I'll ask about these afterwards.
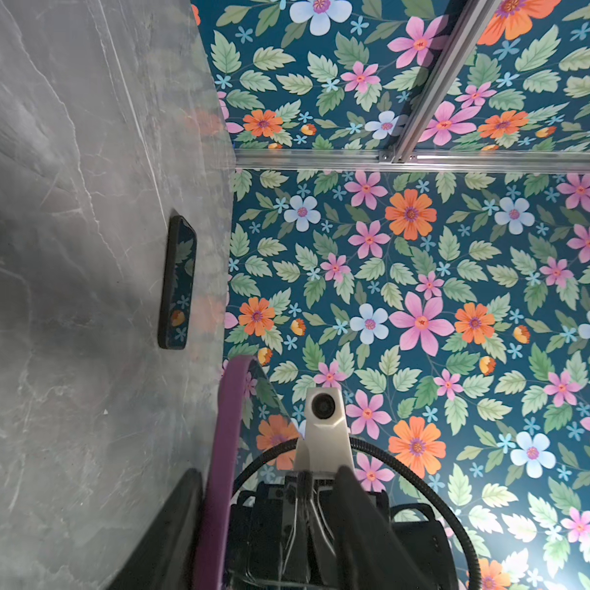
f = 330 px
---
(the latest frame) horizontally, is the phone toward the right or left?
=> left
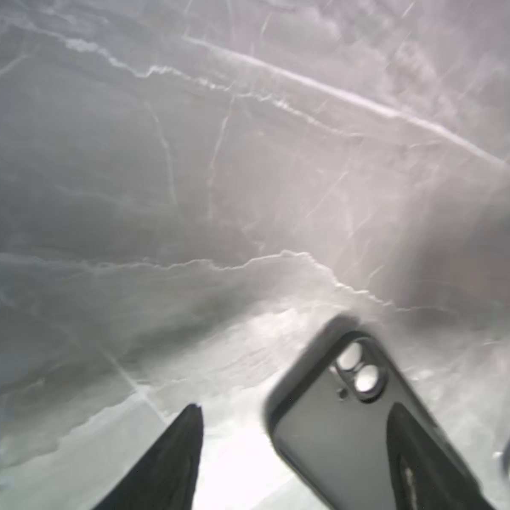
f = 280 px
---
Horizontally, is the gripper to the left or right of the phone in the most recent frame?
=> left
